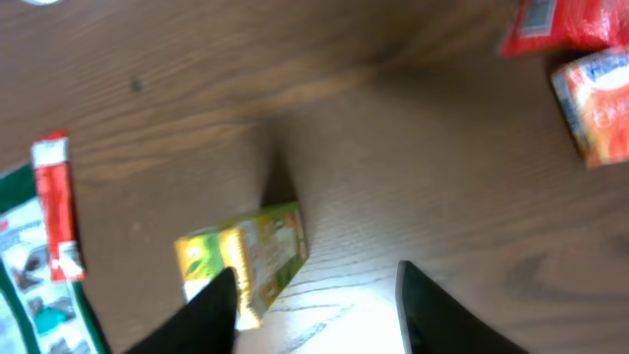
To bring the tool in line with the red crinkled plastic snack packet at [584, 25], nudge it right.
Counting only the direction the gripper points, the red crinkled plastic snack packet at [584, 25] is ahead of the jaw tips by 0.171 meters.
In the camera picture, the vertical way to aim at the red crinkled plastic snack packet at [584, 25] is up.
